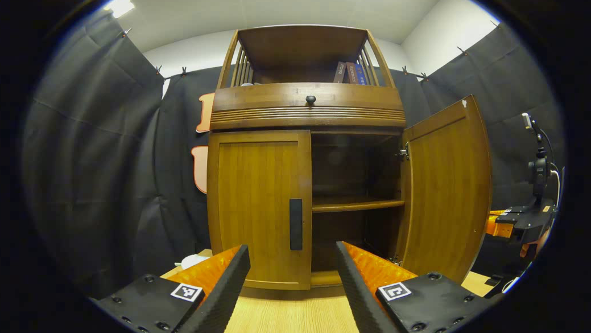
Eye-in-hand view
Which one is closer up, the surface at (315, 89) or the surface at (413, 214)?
the surface at (413, 214)
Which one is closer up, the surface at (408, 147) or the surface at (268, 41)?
the surface at (408, 147)
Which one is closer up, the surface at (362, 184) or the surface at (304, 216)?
the surface at (304, 216)
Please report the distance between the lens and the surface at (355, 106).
47.3 centimetres
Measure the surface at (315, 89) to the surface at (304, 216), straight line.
40.3 centimetres
